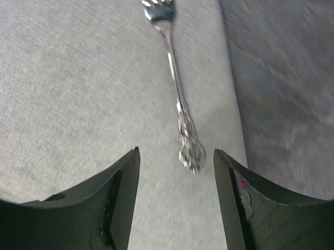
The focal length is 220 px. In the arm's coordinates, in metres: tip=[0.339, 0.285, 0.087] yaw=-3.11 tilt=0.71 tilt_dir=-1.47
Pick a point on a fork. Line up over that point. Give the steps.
Fork: at (178, 88)
Where the gripper would land: (181, 134)
Offset right in the image ≈ -0.003 m
Offset up in the image ≈ 0.044 m
Image right, in the arm's axes = (cos(yaw), sin(yaw)) = (cos(-3.11), sin(-3.11)) = (-1.000, -0.032)
Image up, in the arm's axes = (-sin(yaw), cos(yaw)) = (0.032, -1.000)
Move = offset right × image right + offset up × image up = -0.003 × (-1.000, -0.032) + 0.044 × (0.032, -1.000) = (0.004, -0.044) m
Goal = tip + move = (0.339, 0.285) + (0.004, -0.044) = (0.343, 0.241) m
Length of the move = √(0.004² + (-0.044)²) = 0.044 m
Lined up already (within 0.02 m)? 0.044 ≥ 0.02, so no
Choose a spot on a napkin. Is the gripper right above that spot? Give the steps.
Napkin: at (79, 90)
Where the gripper would land: (181, 134)
Offset right in the image ≈ -0.100 m
Offset up in the image ≈ 0.044 m
Image right, in the arm's axes = (cos(yaw), sin(yaw)) = (cos(-3.11), sin(-3.11)) = (-1.000, -0.032)
Image up, in the arm's axes = (-sin(yaw), cos(yaw)) = (0.032, -1.000)
Move = offset right × image right + offset up × image up = -0.100 × (-1.000, -0.032) + 0.044 × (0.032, -1.000) = (0.101, -0.041) m
Goal = tip + move = (0.339, 0.285) + (0.101, -0.041) = (0.440, 0.244) m
Length of the move = √(0.101² + (-0.041)²) = 0.109 m
Lined up (within 0.02 m)? 0.109 ≥ 0.02, so no
